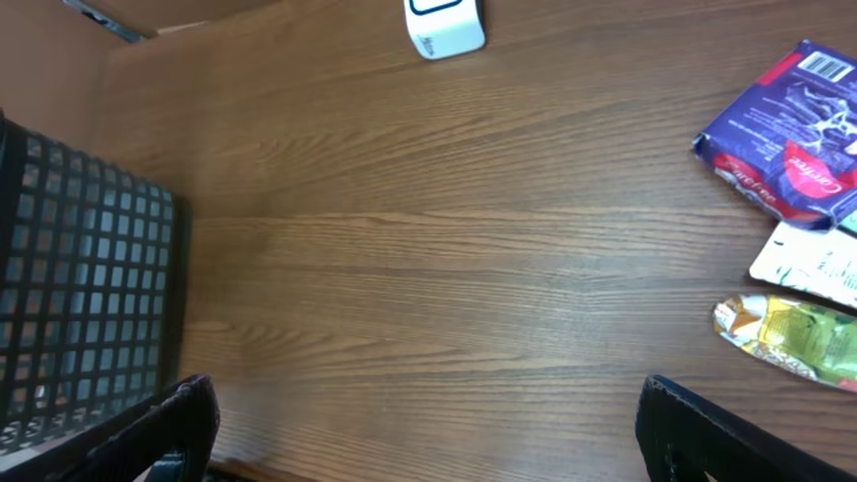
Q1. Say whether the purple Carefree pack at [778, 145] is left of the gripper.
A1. No.

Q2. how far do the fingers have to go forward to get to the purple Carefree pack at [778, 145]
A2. About 28.9 centimeters.

